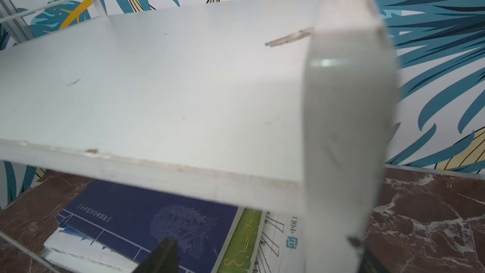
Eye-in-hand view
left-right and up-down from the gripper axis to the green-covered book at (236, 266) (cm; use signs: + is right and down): [-1.9, 8.8]
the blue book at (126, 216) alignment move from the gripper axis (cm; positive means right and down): [-12.9, 8.6]
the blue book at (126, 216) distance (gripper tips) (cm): 17.9
